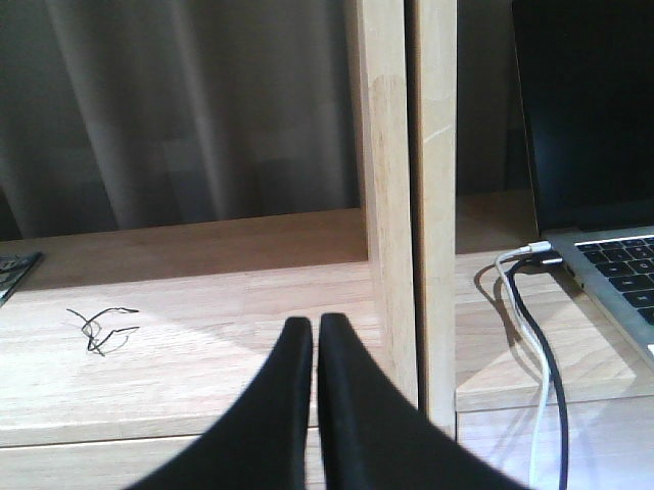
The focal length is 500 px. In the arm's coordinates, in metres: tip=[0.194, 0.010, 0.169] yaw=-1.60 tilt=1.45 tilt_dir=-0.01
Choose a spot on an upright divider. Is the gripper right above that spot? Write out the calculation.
Upright divider: at (385, 185)
Going straight down, the gripper lands: below the image
Error right in the image ≈ 0.033 m
Error up in the image ≈ 0.141 m
Image right, in the arm's axes = (cos(yaw), sin(yaw)) = (cos(-1.60), sin(-1.60)) = (-0.029, -1.000)
Image up, in the arm's axes = (-sin(yaw), cos(yaw)) = (1.000, -0.029)
Move = error right × image right + error up × image up = 0.033 × (-0.029, -1.000) + 0.141 × (1.000, -0.029) = (0.140, -0.037) m
New position = tip + move = (0.194, 0.010) + (0.140, -0.037) = (0.334, -0.027) m
Distance to move = √(0.140² + (-0.037)²) = 0.145 m
Lined up (within 0.02 m)? 0.145 ≥ 0.02, so no
